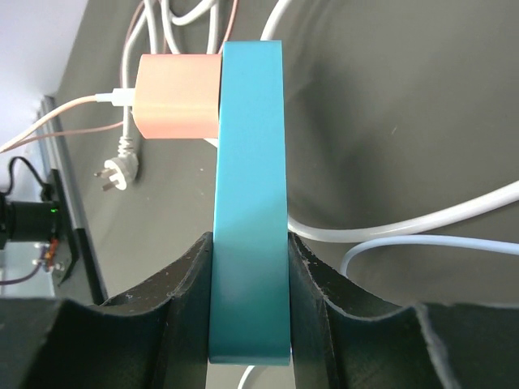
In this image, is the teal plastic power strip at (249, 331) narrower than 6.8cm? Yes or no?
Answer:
yes
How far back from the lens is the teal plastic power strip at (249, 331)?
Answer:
0.11m.
